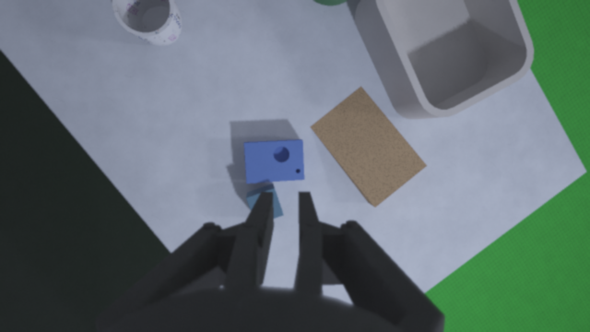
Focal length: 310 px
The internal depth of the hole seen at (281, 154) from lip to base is 0.011m.
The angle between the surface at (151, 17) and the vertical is 90 deg.
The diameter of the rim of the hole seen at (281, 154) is 0.021m.
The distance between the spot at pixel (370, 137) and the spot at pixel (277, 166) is 0.134m.
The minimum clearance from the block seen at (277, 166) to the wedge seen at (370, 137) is 0.021m.
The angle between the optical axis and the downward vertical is 9 deg.
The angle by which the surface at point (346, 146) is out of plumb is 78 deg.
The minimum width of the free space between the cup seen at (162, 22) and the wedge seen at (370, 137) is 0.202m.
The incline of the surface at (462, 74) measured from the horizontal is 0 deg.
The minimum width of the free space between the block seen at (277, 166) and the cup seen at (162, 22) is 0.150m.
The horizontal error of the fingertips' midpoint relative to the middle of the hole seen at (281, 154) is 0.019m.
